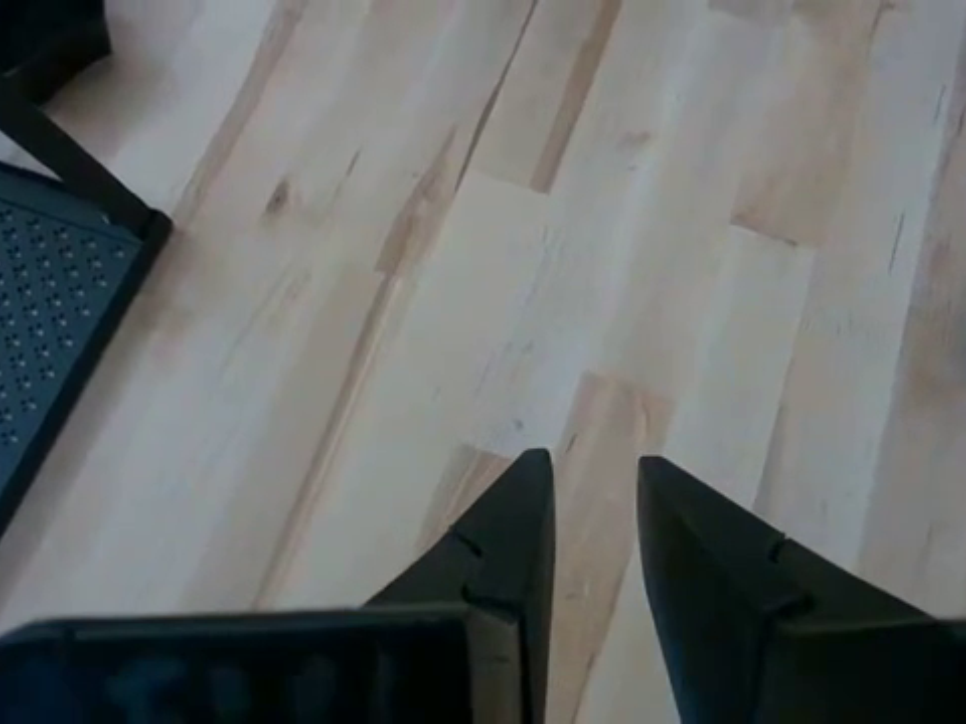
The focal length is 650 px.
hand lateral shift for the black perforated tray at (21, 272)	left: 264 millimetres
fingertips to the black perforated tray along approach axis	212 millimetres
